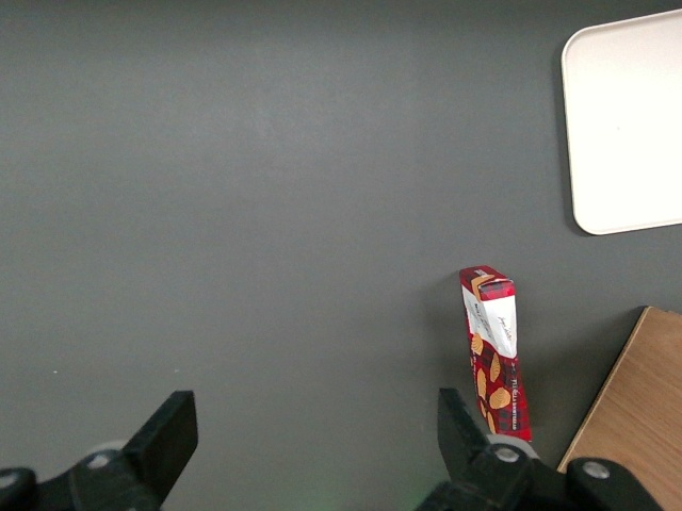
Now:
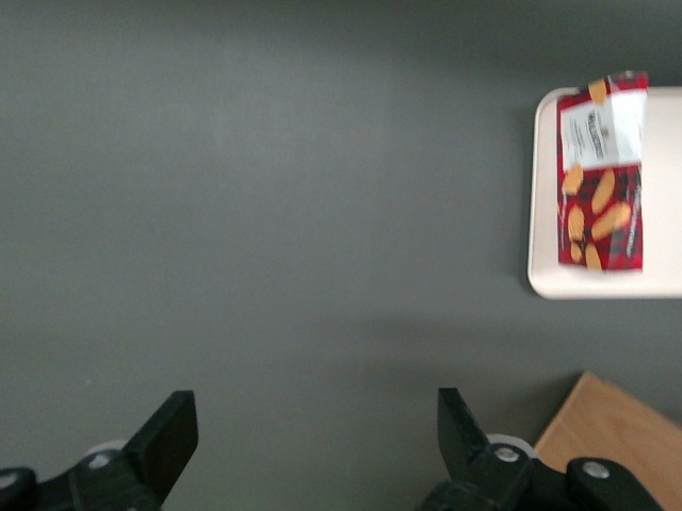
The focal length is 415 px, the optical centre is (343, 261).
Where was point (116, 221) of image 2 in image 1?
[182, 221]
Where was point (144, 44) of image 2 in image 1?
[185, 57]
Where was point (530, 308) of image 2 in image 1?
[581, 248]
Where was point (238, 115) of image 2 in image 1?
[276, 107]
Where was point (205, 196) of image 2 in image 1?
[256, 186]
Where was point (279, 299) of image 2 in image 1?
[336, 272]
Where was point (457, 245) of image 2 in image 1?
[499, 196]
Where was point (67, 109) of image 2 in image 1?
[127, 127]
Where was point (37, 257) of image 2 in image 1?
[119, 262]
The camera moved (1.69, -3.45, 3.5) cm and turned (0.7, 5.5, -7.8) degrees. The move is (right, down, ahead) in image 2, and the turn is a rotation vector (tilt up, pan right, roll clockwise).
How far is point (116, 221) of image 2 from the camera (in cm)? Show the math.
Match in image 1: (182, 221)
Lens distortion: small
Corrected for the turn = (182, 221) rotated by (-0.7, -5.5, 7.8) degrees = (142, 199)
Shift in x = 142 - 116 = 26 px
Pixels from centre = 142 - 343 = -201 px
Depth = (focal length * move right - pixels from centre * move ahead) / shift = (415 * 1.69 - (-201) * 3.5) / 26 = (701.35 - (-703.5)) / 26 = 1404.85 / 26 = 54.0 cm
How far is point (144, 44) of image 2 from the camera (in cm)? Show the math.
Match in image 1: (185, 57)
Lens distortion: small
Corrected for the turn = (185, 57) rotated by (-0.7, -5.5, 7.8) degrees = (169, 33)
Shift in x = 169 - 144 = 25 px
Pixels from centre = 169 - 343 = -174 px
Depth = (focal length * move right - pixels from centre * move ahead) / shift = (415 * 1.69 - (-174) * 3.5) / 25 = (701.35 - (-609)) / 25 = 1310.35 / 25 = 52.4 cm
